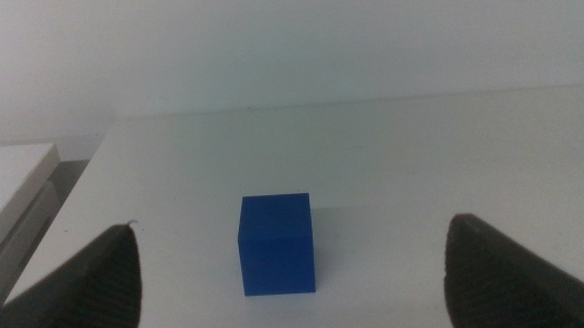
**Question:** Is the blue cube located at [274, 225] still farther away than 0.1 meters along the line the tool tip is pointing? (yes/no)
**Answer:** Yes.

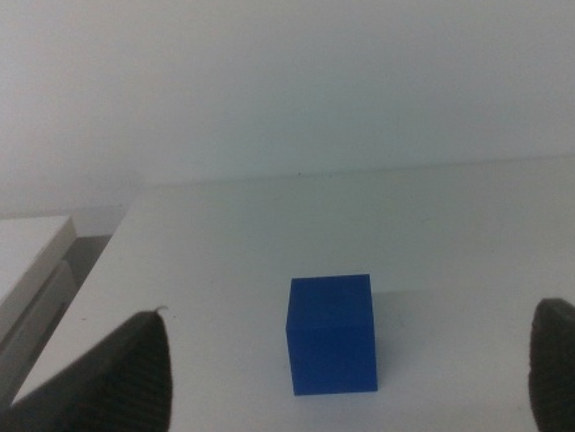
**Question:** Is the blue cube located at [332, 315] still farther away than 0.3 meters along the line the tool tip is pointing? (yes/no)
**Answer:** No.

